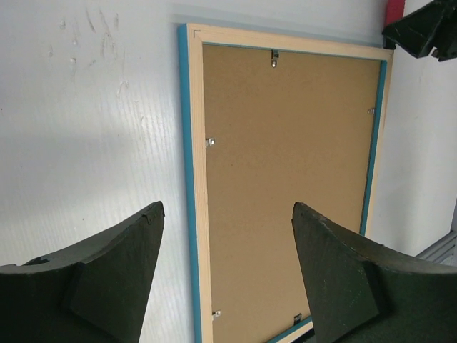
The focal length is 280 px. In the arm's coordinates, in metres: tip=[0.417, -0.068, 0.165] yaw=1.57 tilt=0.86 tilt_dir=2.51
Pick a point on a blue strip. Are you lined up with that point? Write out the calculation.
Blue strip: at (183, 46)
Where the gripper would land if it went straight down: (140, 168)
Offset right in the picture ~ 0.042 m
Offset up in the picture ~ 0.112 m
Picture right, in the arm's axes = (cos(yaw), sin(yaw)) = (cos(1.57), sin(1.57)) = (0.001, 1.000)
Picture up, in the arm's axes = (-sin(yaw), cos(yaw)) = (-1.000, 0.001)
Move = offset right * picture right + offset up * picture up = 0.042 * (0.001, 1.000) + 0.112 * (-1.000, 0.001) = (-0.112, 0.042) m
Goal = tip + move = (0.417, -0.068) + (-0.112, 0.042) = (0.305, -0.026) m
Length of the move = sqrt((-0.112)**2 + 0.042**2) = 0.120 m
Lined up (within 0.02 m)? 0.120 >= 0.02, so no
